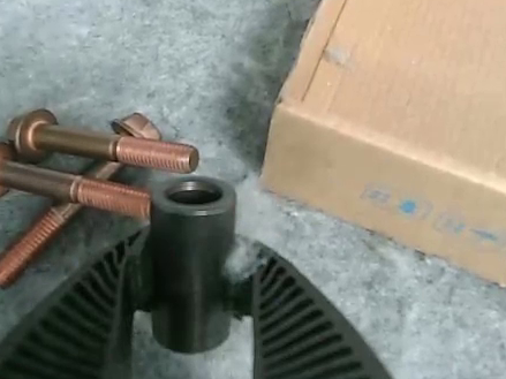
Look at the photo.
the black sleeve at (x=190, y=257) max extent = 0.04 m
grip width for the black sleeve at (x=190, y=257) = 0.02 m
depth of the cardboard box at (x=461, y=66) = 0.22 m
camera range to the black sleeve at (x=190, y=257) = 0.11 m
